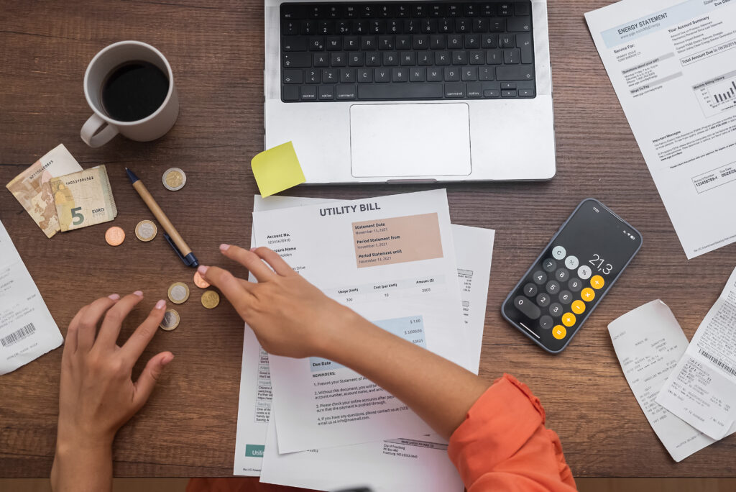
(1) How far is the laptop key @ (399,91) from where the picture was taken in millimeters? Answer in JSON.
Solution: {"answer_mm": 755}
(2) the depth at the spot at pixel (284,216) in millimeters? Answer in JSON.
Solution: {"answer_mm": 755}
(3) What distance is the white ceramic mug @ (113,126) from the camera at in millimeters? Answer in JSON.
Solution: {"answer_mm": 706}
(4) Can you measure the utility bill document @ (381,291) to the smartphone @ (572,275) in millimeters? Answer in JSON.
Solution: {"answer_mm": 202}
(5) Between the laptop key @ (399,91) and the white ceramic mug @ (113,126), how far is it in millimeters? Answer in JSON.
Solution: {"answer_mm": 296}
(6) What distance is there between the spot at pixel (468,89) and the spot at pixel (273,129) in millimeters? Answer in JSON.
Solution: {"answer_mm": 212}
